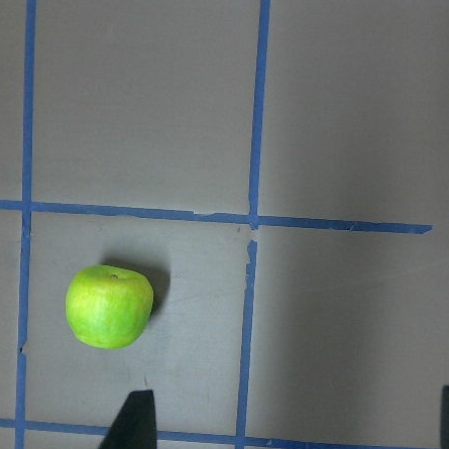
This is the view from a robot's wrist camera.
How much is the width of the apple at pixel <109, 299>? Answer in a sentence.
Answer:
That'd be about 77 mm.
